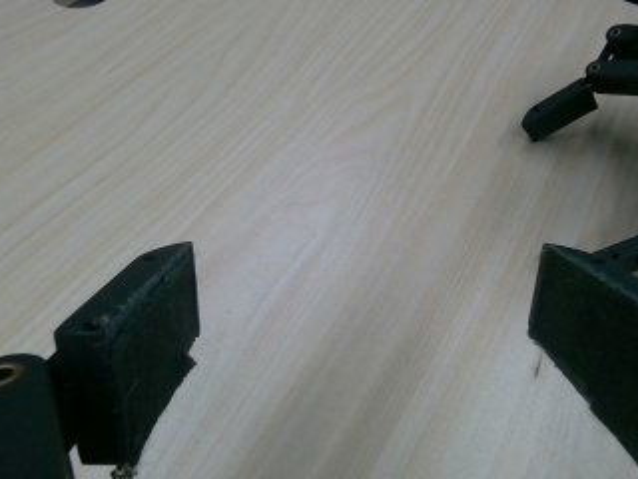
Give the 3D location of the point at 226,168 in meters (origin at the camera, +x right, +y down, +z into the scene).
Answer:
(-0.055, -0.042, 0.260)

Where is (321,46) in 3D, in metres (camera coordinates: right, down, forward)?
(0.002, -0.144, 0.324)

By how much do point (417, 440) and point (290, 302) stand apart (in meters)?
0.085

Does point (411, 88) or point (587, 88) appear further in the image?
point (411, 88)

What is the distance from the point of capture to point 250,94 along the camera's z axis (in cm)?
29.5

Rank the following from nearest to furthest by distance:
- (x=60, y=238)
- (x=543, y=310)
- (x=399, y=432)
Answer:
(x=543, y=310) < (x=399, y=432) < (x=60, y=238)

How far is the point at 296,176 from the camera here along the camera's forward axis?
0.847 feet

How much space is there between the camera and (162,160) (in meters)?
0.263

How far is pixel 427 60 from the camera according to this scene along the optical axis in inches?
12.53

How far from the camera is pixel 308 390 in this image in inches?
7.64

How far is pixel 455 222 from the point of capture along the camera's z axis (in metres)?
0.243

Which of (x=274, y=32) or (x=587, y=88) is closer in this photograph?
(x=587, y=88)

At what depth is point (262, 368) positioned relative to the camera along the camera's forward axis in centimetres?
19.9

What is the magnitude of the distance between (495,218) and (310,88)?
0.496 ft

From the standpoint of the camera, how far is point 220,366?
0.653 feet

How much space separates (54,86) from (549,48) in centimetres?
36.1

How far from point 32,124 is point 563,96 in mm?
327

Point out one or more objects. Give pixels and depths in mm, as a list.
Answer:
- table (304, 170): 261 mm
